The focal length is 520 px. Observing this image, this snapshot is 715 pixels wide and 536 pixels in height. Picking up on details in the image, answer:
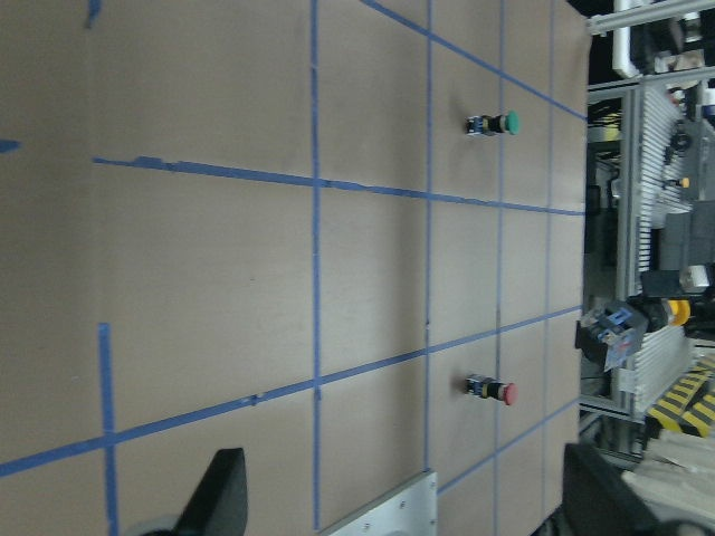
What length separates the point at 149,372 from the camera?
1.538 ft

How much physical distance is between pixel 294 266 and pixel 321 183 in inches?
4.16

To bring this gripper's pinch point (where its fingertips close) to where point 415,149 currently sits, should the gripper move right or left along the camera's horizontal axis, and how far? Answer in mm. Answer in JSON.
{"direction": "right", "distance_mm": 67}

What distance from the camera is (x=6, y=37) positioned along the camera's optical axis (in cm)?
37.1

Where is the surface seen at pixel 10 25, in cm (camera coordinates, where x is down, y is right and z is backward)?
(-17.7, -25.3, -37.2)

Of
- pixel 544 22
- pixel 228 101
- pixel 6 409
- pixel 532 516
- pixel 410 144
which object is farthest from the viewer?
pixel 532 516

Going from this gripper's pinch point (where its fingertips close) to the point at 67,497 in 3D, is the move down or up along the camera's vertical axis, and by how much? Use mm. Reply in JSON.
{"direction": "down", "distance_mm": 128}

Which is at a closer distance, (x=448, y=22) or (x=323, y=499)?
(x=323, y=499)

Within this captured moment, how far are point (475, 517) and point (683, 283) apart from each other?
24.52 inches

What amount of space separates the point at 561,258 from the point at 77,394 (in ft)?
3.503

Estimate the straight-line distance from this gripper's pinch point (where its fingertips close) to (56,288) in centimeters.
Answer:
35.4

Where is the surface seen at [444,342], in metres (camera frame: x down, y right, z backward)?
(0.118, 0.136, -0.846)

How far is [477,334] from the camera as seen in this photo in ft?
3.049

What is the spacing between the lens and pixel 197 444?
0.510 m

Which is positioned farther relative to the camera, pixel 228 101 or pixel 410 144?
pixel 410 144

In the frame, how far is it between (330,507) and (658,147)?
1.867 m

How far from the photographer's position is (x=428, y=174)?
0.785 meters

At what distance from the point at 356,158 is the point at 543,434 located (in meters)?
0.853

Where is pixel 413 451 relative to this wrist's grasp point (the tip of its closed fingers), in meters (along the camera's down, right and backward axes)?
(0.223, 0.070, -0.639)

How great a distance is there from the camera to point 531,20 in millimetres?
1025

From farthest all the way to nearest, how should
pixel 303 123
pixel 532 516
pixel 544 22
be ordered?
pixel 532 516 → pixel 544 22 → pixel 303 123

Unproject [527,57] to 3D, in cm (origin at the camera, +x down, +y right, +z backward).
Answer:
(-41.9, 32.9, -102.0)

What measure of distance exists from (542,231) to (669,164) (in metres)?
1.290

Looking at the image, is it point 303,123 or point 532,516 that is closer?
point 303,123

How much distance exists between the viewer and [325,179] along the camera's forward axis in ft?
2.036

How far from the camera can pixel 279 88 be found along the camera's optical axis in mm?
562

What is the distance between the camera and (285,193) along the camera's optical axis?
575mm
